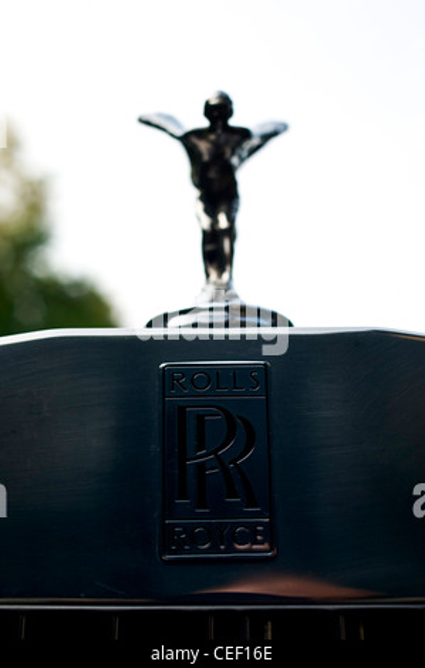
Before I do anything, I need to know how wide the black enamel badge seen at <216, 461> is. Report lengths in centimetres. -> 3.9 cm or so.
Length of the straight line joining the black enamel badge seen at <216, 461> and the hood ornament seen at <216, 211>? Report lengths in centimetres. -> Roughly 17.0 cm in a straight line.
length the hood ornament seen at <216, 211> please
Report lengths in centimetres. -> Estimated 11.4 cm.
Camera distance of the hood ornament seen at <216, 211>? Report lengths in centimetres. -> Its depth is about 50.7 cm.
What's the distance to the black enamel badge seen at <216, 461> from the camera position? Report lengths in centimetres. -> 37.6 cm, roughly.
